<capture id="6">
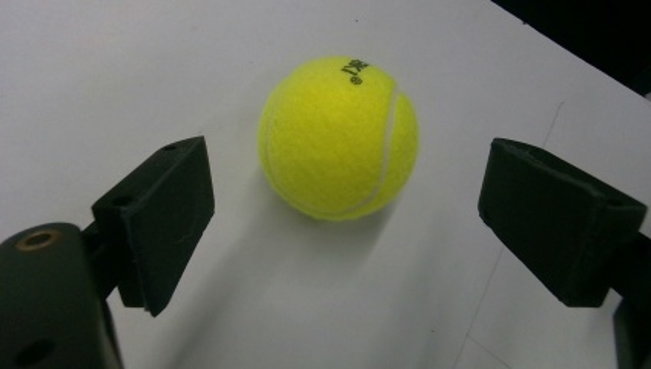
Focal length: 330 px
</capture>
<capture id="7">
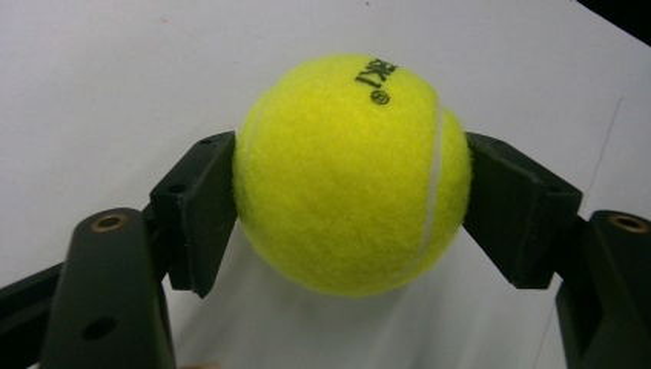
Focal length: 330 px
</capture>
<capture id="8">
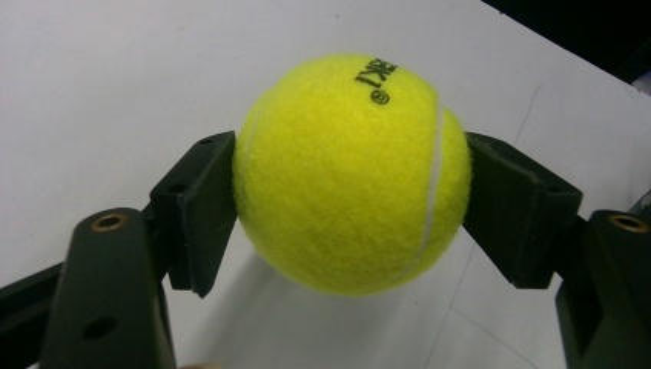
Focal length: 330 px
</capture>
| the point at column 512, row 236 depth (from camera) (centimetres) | 8.2 |
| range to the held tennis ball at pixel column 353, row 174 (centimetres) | 6.1 |
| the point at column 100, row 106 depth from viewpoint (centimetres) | 17.0 |
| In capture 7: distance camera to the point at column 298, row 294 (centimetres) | 12.0 |
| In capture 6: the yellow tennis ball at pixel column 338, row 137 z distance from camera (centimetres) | 11.2 |
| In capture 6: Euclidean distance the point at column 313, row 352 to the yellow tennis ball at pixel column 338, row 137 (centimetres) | 8.9 |
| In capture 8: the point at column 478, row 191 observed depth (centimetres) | 9.4 |
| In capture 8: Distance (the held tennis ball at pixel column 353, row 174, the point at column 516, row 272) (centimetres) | 5.3 |
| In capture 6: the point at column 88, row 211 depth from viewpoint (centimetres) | 13.9 |
